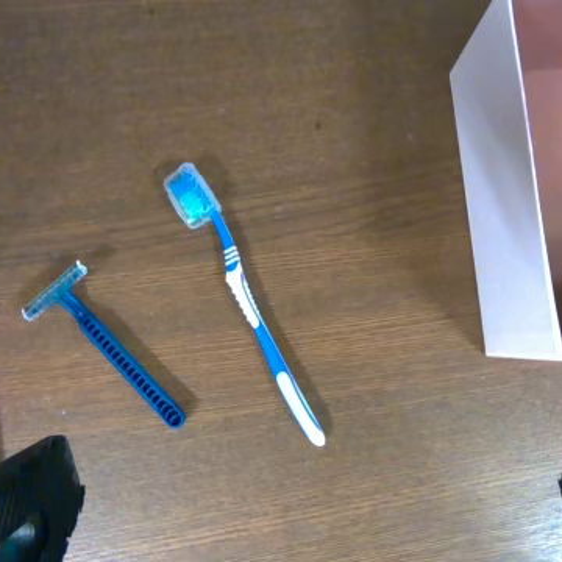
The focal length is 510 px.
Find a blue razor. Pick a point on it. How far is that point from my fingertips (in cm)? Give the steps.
Where the fingertips would meet: pixel (321, 461), depth ≈ 9.5 cm
Blue razor: pixel (55, 295), depth ≈ 30.0 cm
Ahead = object depth − fingertip depth = 30.0 − 9.5 = 20.5 cm
Right of the fingertips ≈ -16.1 cm
Down from the fingertips ≈ -2.5 cm
Straight-line distance = √(ahead² + right² + down²) = √(20.5² + (-16.1)² + (-2.5)²) = 26.2 cm
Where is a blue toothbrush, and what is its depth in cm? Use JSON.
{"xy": [191, 195], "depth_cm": 30.9}
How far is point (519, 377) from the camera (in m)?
0.320
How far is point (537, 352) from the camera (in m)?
0.246
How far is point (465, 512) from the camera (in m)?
0.307
